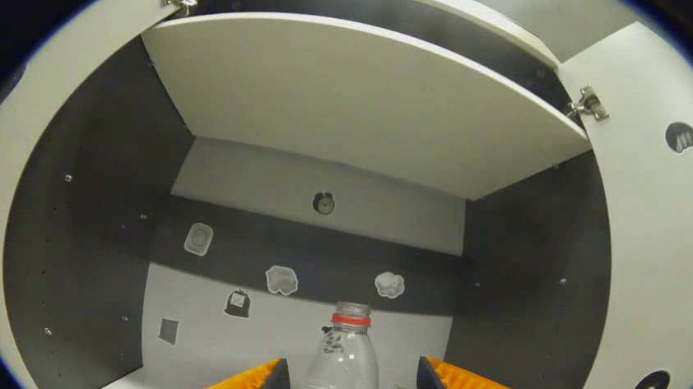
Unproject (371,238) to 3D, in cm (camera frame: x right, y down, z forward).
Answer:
(4.0, 7.7, 40.7)

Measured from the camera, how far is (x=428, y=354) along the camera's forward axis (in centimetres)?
35.1

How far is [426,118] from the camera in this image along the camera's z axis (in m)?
0.275

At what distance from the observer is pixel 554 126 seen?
210 millimetres

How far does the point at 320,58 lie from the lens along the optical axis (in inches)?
8.67

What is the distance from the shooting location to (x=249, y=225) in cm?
37.7

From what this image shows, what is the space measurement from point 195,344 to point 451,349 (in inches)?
16.67

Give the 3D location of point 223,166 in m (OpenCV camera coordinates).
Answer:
(-0.203, -0.059, 0.402)

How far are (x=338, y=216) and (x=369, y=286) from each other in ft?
0.439

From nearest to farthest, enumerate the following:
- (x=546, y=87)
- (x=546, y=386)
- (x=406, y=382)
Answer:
(x=546, y=386), (x=546, y=87), (x=406, y=382)

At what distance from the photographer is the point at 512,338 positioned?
23.7cm

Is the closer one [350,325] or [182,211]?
[350,325]

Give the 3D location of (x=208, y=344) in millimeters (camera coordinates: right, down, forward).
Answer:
(-217, 250, 301)

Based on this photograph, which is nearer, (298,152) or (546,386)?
(546,386)

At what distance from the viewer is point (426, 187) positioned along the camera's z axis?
0.447 m

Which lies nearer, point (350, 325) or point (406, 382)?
point (350, 325)

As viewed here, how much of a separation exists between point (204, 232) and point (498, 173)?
0.450 m

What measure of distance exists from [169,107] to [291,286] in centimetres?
34.8

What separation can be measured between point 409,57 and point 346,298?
0.363 meters

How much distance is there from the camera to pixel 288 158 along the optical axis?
430mm

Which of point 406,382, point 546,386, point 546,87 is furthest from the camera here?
point 406,382

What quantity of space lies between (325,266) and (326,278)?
21mm

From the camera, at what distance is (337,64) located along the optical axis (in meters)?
0.225
